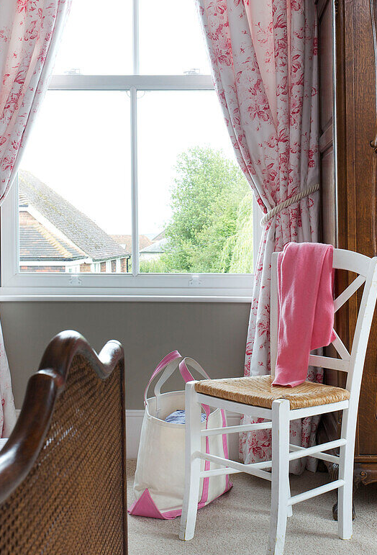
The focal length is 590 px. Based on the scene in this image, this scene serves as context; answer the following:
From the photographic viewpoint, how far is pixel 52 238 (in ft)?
9.58

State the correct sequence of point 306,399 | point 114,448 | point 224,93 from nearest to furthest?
point 114,448, point 306,399, point 224,93

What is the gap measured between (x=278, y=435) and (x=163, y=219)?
139 centimetres

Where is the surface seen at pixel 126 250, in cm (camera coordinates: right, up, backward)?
(-30, 13, -288)

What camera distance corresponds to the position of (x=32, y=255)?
2937mm

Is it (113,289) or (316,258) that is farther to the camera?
(113,289)

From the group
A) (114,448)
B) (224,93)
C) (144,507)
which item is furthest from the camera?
(224,93)

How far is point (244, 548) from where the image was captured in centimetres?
193

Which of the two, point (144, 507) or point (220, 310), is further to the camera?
point (220, 310)

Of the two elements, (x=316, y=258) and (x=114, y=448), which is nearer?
(x=114, y=448)

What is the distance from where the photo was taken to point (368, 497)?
7.53 ft

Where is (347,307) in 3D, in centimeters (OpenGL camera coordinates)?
(57, -11, -213)

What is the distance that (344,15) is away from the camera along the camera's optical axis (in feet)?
6.73

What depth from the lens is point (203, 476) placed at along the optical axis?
79.6 inches

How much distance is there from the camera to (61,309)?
2.82 m

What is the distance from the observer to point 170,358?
2320 mm

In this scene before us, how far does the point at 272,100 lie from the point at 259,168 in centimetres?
31

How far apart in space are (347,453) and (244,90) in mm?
1541

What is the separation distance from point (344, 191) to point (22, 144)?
1442 mm

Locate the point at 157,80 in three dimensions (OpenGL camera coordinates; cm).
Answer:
(-15, 93, -278)

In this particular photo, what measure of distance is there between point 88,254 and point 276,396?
138 cm

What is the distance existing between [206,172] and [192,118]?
0.88 ft

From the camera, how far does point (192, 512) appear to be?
78.7 inches
